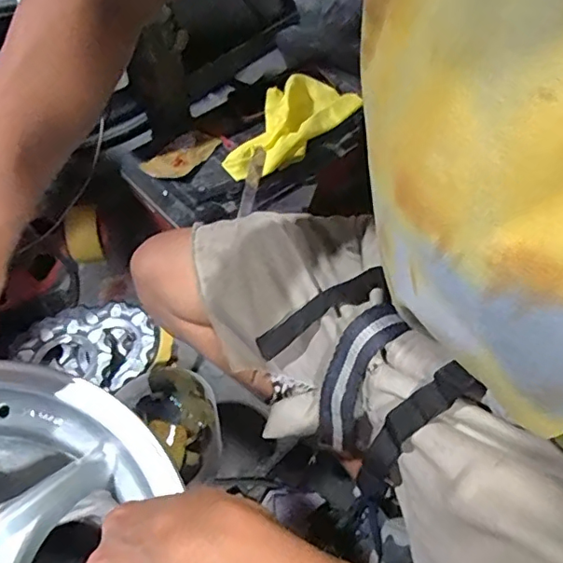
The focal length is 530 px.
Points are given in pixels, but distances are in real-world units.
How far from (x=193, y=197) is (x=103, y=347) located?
257mm

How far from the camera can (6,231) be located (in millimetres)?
385

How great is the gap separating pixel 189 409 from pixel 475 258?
540mm

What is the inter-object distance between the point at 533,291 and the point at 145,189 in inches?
26.11

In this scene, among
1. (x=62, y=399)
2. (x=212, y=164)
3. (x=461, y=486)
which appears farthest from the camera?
(x=212, y=164)

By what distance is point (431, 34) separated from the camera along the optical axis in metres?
0.221

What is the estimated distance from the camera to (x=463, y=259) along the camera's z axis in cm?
24.2

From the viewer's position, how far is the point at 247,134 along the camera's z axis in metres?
0.812

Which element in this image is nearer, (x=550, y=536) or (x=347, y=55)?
(x=550, y=536)

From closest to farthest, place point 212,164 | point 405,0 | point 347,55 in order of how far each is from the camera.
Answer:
point 405,0 → point 212,164 → point 347,55

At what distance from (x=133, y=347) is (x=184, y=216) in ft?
0.696

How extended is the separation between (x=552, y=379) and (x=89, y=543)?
48.6 centimetres

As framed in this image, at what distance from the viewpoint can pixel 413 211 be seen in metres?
0.267

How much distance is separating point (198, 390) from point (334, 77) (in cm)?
55.9

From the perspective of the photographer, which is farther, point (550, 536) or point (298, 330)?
point (298, 330)

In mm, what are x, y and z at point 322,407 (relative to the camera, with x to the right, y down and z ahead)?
(38, 119, 502)

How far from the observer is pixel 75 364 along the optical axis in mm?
770

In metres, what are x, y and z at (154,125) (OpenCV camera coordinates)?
(-0.197, -0.242, 0.825)

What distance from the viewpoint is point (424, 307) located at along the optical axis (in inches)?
11.26

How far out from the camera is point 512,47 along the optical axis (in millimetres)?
189

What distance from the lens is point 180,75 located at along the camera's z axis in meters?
0.826

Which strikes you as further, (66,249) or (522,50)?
(66,249)

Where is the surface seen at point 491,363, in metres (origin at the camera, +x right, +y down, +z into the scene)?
(0.104, 0.041, 0.262)
